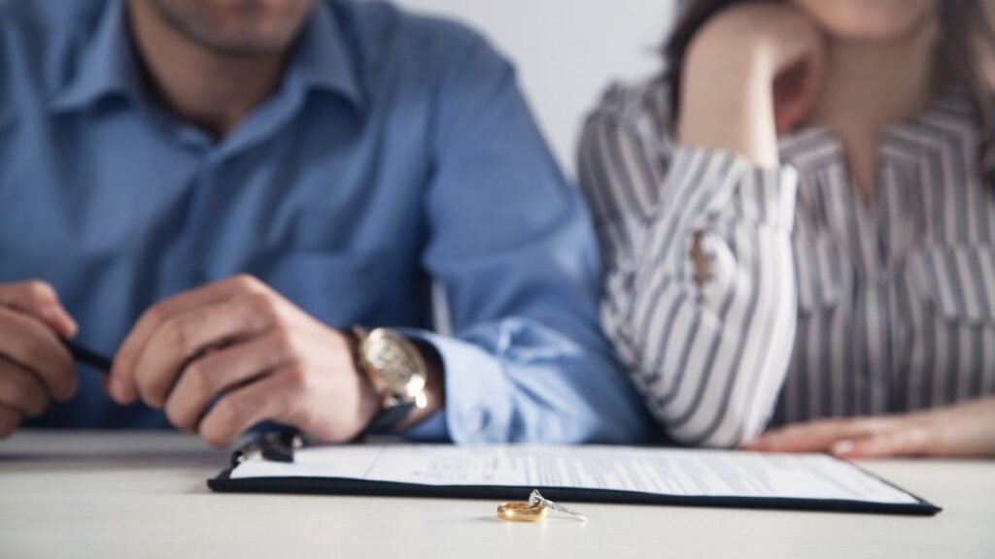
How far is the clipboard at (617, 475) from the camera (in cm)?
93.8
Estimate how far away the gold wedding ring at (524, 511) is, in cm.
89.1
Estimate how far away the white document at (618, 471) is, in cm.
100.0
